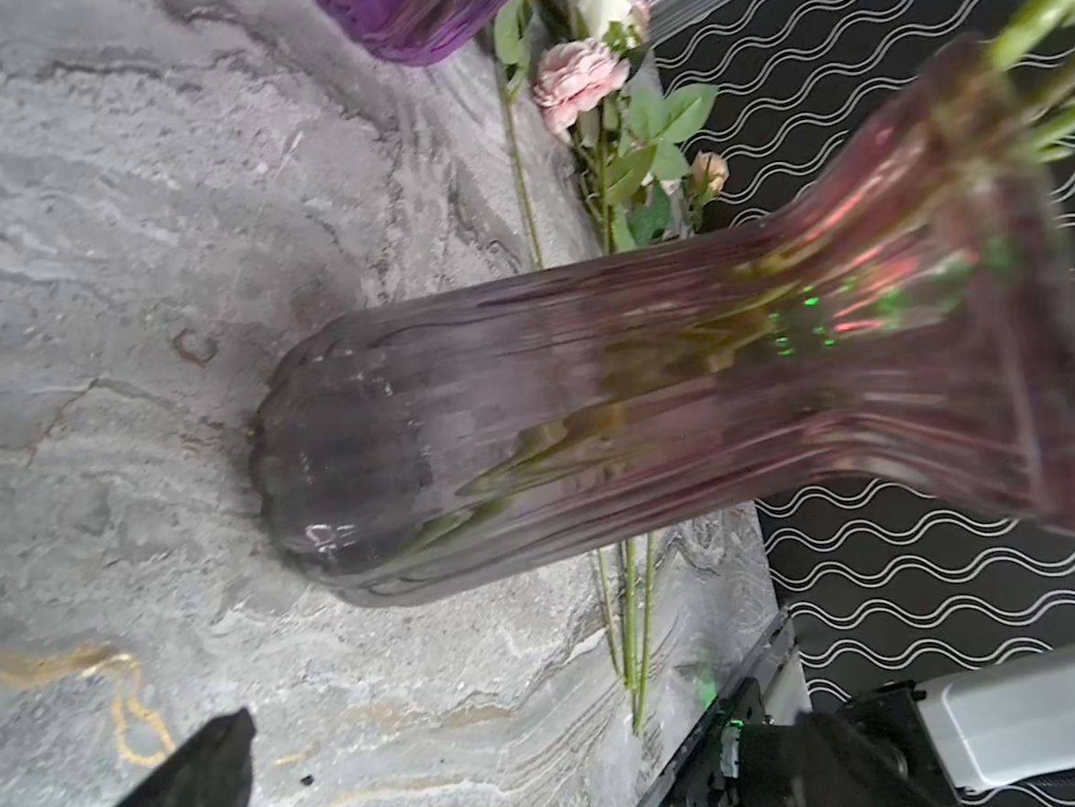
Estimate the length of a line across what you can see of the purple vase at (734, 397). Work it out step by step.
Physical size ≈ 19.9 cm
Edges: (297, 567), (1071, 268)
Apparent size = √((1071 − 297)² + (567 − 268)²) = 830 px
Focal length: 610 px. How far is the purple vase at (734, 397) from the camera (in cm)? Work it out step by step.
Distance = focal length × physical size / apparent size = 610 × 19.9 / 830 = 14.6 cm
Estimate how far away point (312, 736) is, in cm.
20.3
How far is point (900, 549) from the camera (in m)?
0.644
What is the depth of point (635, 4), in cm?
50.1
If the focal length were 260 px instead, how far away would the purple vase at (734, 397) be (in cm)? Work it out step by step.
Distance = focal length × physical size / apparent size = 260 × 19.9 / 830 = 6.2 cm
